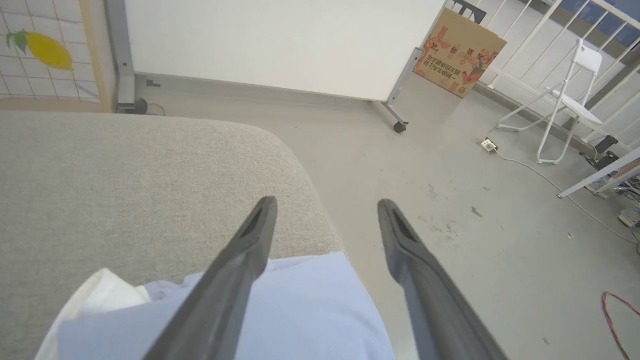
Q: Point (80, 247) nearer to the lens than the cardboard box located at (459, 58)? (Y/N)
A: Y
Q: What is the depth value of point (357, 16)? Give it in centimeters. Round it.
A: Approximately 100 centimeters
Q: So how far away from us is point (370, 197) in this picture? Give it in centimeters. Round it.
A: Approximately 98 centimeters
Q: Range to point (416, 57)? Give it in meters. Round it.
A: Approximately 1.26 meters
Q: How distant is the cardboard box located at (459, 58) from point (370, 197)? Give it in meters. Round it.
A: Approximately 1.89 meters
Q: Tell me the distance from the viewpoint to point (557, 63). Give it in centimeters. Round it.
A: Approximately 235 centimeters
